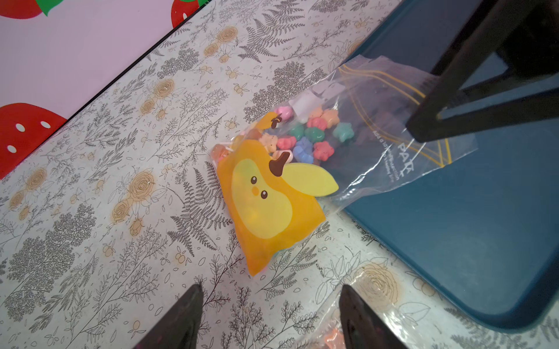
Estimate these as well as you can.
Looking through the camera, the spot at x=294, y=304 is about 18.9 cm away.
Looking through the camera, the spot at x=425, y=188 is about 19.3 cm away.
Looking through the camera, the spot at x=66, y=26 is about 33.0 cm away.
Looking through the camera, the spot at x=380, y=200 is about 19.7 cm away.
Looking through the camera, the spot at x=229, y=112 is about 29.0 cm away.
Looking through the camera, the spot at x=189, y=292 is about 8.5 cm away.
